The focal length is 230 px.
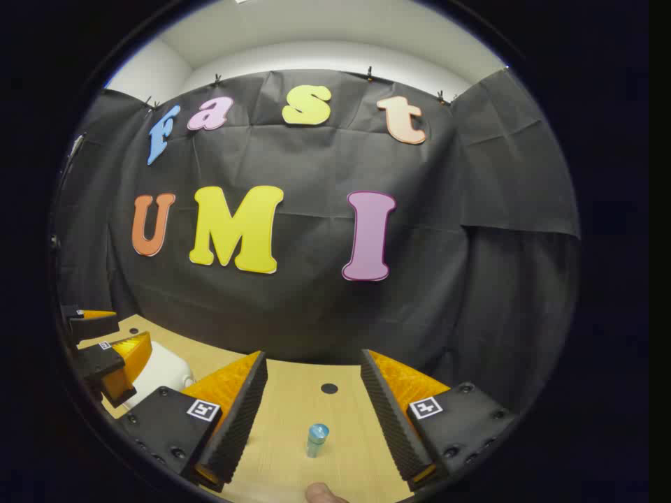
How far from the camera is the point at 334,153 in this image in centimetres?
71.5

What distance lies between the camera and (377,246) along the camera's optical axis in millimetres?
731

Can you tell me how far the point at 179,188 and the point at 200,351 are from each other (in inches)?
28.33

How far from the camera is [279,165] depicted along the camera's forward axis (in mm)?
706

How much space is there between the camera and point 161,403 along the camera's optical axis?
0.053m

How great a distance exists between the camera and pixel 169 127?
693 millimetres

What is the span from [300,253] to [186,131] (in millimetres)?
793

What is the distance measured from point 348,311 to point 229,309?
16.46 inches

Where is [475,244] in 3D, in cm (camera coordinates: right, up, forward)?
(56.7, 4.5, 80.6)

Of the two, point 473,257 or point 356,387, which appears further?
point 473,257

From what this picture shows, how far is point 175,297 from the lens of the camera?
72.6cm

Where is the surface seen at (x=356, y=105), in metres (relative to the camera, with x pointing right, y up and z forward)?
(0.100, 0.639, 0.718)

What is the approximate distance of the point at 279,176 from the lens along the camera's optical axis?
2.321 feet

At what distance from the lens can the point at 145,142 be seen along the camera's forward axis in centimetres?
69.4

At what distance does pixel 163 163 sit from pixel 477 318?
147.9 centimetres

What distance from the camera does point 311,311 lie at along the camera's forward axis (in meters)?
0.735

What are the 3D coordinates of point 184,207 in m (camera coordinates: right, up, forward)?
(-0.553, 0.205, 0.713)

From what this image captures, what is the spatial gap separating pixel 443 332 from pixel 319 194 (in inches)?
29.63

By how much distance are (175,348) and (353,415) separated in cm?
68.1
